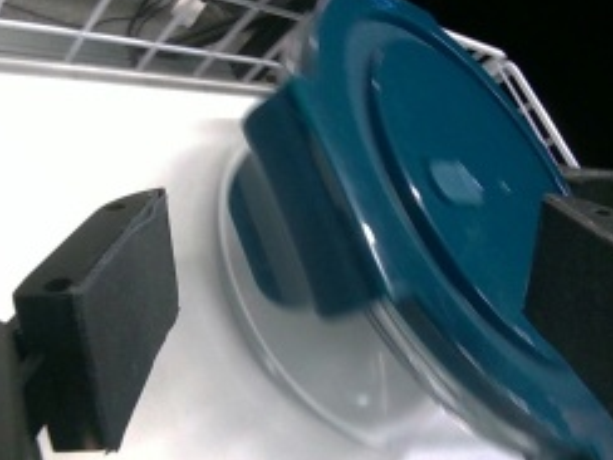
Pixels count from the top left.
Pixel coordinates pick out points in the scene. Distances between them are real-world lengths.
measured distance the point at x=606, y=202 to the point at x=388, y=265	20.0 centimeters
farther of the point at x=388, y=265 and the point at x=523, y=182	the point at x=523, y=182
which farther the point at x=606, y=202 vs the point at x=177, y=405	the point at x=606, y=202
